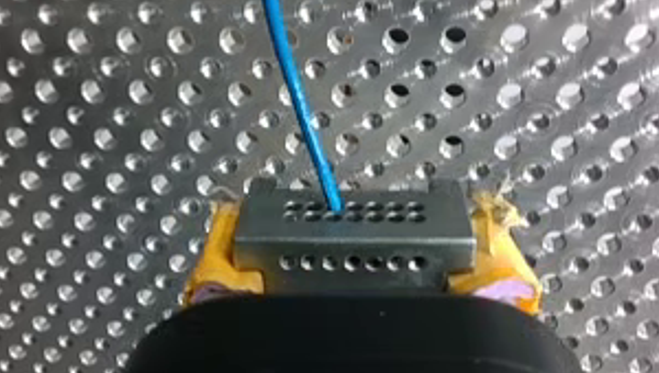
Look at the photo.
**Compare the depth of the connector seen at (356, 213) and the point at (550, 86). Which is farther?
[A] the point at (550, 86)
[B] the connector seen at (356, 213)**
[A] the point at (550, 86)

**nearer the camera? the point at (627, 321) or the point at (537, 53)
[A] the point at (627, 321)
[B] the point at (537, 53)**
[B] the point at (537, 53)

**Please tell me the depth of the point at (286, 163) as seen from the camera.
[A] 16.6 in
[B] 27.4 in
[C] 10.1 in**
[C] 10.1 in

**How far does the camera sit from the point at (5, 255)?
[A] 23.4 in
[B] 12.0 in
[C] 6.1 in**
[B] 12.0 in

**When you look at this picture and think about how far things are from the camera, which would you say is nearer, the point at (609, 34) or the point at (264, 172)?
[A] the point at (609, 34)
[B] the point at (264, 172)**
[A] the point at (609, 34)

**Give an estimate of the distance between the connector seen at (356, 213) and the point at (5, 255).
[A] 9.2 in
[B] 5.7 in
[C] 3.6 in**
[A] 9.2 in

